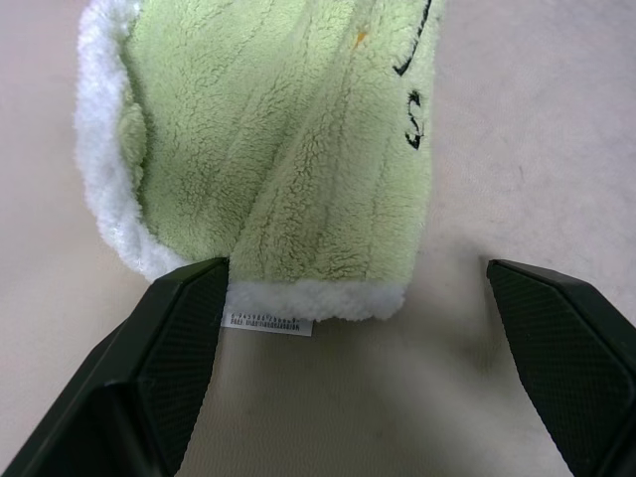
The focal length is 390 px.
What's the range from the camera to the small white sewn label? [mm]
105 millimetres

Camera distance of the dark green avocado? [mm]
This image doesn't seem to have a dark green avocado in it.

